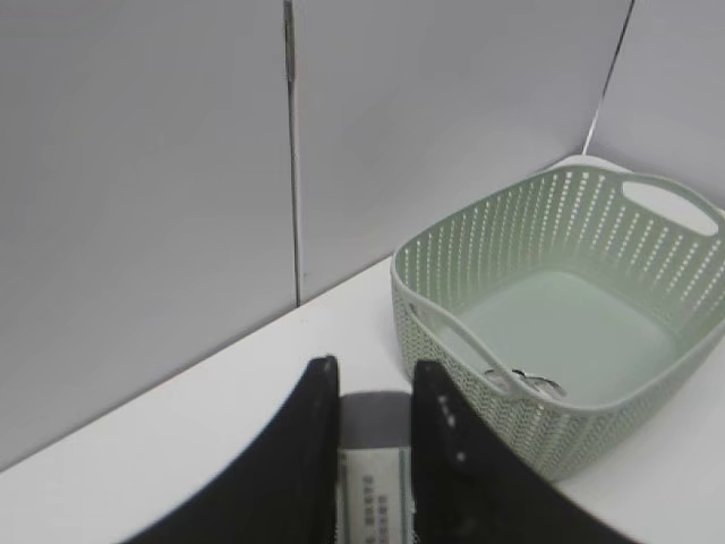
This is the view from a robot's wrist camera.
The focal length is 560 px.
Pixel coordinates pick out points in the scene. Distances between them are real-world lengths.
How long would a straight line from the spot at column 453, row 24 to the spot at column 25, row 376 be? Answer: approximately 0.335 meters
How long would a straight line from the spot at column 88, row 483 to the spot at column 346, row 130 be? Answer: approximately 0.252 meters
How long would a straight line from the spot at column 709, row 513 to the spot at column 624, row 169 be? Answer: approximately 0.381 meters
depth from camera for the spot at column 453, row 24 Answer: approximately 0.382 meters
